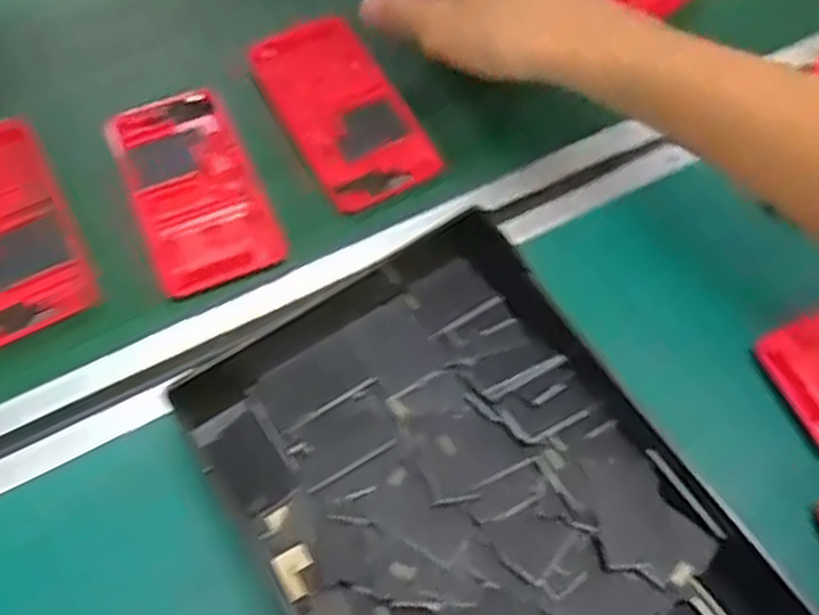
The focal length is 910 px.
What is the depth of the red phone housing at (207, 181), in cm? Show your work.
Opposite edges: (160, 99), (230, 282)
Real size ≈ 10.0 cm
Apparent size = sqrt((230 - 160)^2 + (282 - 99)^2) = 196 px
Depth = focal length * real size / apparent size = 910 * 10.0 / 196 = 46.4 cm
